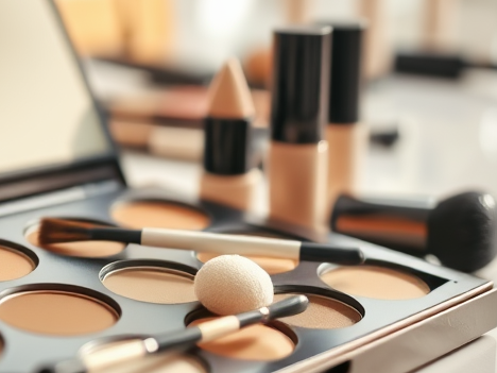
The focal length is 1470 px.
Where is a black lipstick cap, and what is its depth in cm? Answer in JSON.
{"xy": [300, 84], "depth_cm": 41.7}
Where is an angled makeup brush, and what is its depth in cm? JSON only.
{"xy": [199, 242], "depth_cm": 37.6}
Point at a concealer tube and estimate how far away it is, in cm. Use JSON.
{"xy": [300, 125], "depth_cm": 42.0}
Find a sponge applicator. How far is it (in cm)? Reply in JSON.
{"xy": [233, 285], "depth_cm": 34.3}
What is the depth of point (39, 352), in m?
0.324
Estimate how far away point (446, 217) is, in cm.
39.7
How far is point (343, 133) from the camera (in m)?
0.458
